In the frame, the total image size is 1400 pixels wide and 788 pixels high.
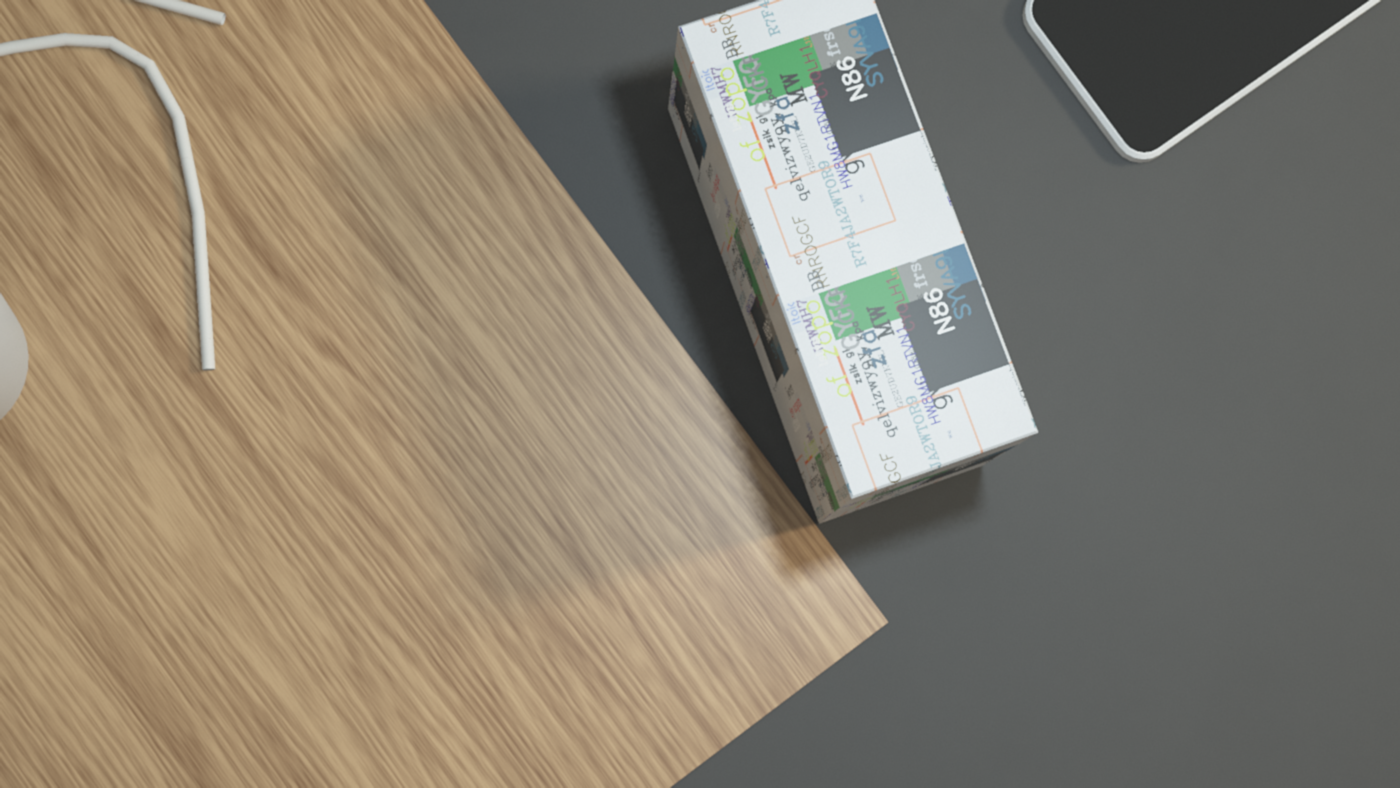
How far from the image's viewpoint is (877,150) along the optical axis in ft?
2.21

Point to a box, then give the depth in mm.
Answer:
(843, 250), 668 mm

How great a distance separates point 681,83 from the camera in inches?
28.12

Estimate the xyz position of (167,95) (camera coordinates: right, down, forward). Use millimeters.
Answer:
(-194, -109, 757)

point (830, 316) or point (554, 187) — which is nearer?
point (830, 316)

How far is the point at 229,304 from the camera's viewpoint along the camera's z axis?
752mm

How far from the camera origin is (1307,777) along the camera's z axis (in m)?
0.75

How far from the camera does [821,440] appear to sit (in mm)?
677

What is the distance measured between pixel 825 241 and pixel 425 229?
0.17 meters

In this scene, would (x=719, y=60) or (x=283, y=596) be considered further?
(x=283, y=596)

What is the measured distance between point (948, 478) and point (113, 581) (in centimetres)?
30.2

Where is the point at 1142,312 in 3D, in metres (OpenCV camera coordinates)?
(0.164, -0.030, 0.770)

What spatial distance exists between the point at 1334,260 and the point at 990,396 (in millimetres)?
191

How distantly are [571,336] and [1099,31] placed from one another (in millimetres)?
228

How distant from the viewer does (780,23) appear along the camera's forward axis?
0.68 meters

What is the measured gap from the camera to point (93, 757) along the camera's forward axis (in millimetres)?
726

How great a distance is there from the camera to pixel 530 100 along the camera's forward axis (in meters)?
0.77
